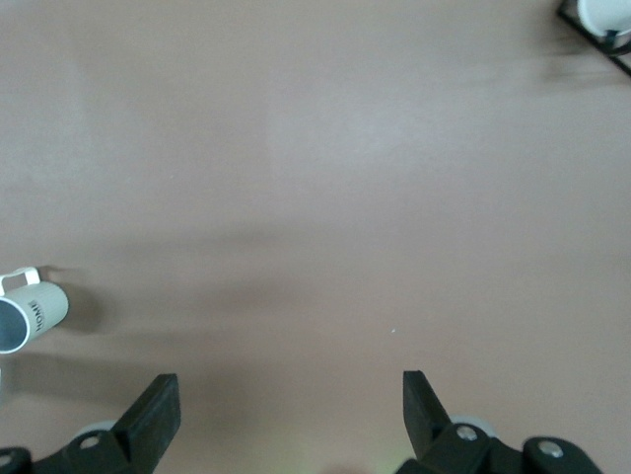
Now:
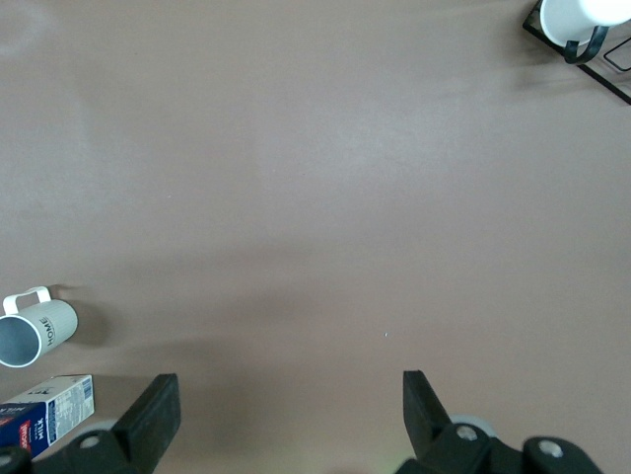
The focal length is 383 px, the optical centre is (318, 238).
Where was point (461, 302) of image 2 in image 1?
[473, 300]
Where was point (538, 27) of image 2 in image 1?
[573, 14]
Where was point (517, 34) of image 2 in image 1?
[549, 20]
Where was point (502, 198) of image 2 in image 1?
[521, 195]
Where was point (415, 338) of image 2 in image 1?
[423, 335]
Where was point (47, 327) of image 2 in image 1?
[36, 311]
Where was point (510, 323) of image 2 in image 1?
[520, 323]
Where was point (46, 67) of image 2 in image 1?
[40, 28]
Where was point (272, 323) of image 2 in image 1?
[276, 314]
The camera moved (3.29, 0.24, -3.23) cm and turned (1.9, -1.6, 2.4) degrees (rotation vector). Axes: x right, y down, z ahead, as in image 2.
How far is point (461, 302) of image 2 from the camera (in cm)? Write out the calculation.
In image 1: (473, 300)
Lens distortion: small
Corrected for the turn = (473, 300) rotated by (-1.9, 1.6, -2.4) degrees = (489, 307)
Shift in x = 489 − 461 = 28 px
Pixels from centre = 489 − 318 = 171 px
Depth = (focal length × move right − pixels from centre × move ahead) / shift = (383 × 3.29 − 171 × (-3.23)) / 28 = (1260.07 − (-552.33)) / 28 = 1812.4 / 28 = 64.7 cm
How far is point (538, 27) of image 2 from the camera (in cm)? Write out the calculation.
In image 1: (573, 14)
Lens distortion: small
Corrected for the turn = (573, 14) rotated by (-1.9, 1.6, -2.4) degrees = (574, 16)
Shift in x = 574 − 538 = 36 px
Pixels from centre = 574 − 318 = 256 px
Depth = (focal length × move right − pixels from centre × move ahead) / shift = (383 × 3.29 − 256 × (-3.23)) / 36 = (1260.07 − (-826.88)) / 36 = 2086.95 / 36 = 58.0 cm
